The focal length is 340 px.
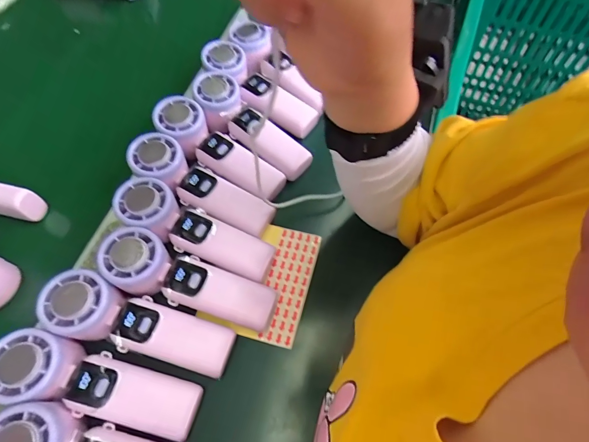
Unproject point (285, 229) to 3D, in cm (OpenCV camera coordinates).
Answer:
(-1.0, 0.9, 38.4)

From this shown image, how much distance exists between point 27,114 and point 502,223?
0.816m

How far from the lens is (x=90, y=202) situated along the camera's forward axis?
768 millimetres

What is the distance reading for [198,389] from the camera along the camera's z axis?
0.987 ft

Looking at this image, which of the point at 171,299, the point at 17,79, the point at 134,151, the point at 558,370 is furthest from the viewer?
the point at 17,79

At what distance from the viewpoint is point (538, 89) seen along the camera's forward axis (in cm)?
68.3

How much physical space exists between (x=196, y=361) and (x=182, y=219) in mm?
137

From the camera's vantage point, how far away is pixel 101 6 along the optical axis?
62.3cm

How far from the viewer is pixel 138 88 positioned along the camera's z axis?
668 mm

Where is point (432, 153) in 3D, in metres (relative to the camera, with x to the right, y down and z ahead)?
(0.114, -0.056, 0.282)

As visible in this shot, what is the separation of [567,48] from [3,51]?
0.989 m

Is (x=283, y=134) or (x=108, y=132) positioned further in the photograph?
(x=108, y=132)

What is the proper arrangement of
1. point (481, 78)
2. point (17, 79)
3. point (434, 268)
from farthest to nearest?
point (481, 78) → point (17, 79) → point (434, 268)

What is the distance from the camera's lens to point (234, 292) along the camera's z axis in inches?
13.02

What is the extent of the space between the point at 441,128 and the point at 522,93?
566 mm

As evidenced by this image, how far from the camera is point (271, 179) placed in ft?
1.295

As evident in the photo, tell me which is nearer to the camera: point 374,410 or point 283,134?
point 374,410

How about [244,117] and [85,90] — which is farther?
[85,90]

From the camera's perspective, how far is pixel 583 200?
6.82 inches

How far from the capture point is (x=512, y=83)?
27.37 inches

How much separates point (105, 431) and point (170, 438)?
5.0 centimetres

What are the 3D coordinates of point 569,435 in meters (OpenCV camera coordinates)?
(0.117, 0.091, 0.142)

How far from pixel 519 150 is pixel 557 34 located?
573 millimetres
